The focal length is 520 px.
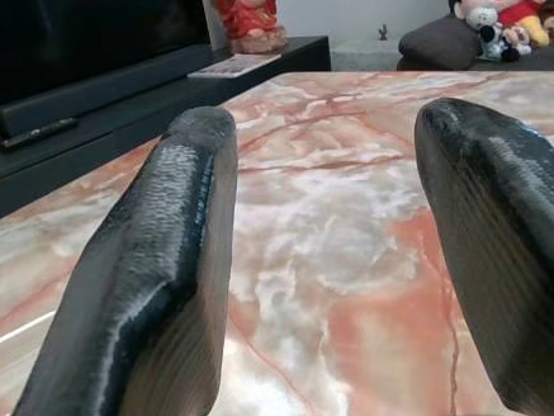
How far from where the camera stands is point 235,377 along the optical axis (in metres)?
0.23

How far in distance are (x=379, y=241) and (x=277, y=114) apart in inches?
11.62

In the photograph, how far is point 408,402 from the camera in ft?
0.68

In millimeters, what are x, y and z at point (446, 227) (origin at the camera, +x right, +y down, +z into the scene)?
(28, 3, 86)

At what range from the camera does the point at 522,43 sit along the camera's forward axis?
60.40 inches

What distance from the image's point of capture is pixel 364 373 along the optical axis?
22.5 cm

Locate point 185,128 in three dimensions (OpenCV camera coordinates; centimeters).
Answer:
(-1.5, -1.3, 7.7)

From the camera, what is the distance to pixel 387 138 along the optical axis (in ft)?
1.50

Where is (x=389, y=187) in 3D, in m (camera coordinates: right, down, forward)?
(0.082, -0.017, 0.372)

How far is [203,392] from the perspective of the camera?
0.07 meters

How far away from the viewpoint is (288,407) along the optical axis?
215 millimetres

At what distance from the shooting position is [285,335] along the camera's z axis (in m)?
0.25

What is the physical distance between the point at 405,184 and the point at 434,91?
240 millimetres

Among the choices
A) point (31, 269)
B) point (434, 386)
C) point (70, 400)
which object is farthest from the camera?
point (31, 269)

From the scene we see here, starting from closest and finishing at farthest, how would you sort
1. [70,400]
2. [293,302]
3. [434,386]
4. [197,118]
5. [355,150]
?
[70,400] < [197,118] < [434,386] < [293,302] < [355,150]

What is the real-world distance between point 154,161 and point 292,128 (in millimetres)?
457

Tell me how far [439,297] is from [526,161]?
0.682 feet

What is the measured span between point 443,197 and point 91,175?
1.497 ft

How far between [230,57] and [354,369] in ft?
4.50

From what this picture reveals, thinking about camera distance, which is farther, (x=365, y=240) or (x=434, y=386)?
(x=365, y=240)

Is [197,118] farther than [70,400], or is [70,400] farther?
[197,118]

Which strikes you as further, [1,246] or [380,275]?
[1,246]

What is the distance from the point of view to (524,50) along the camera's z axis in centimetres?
152.4
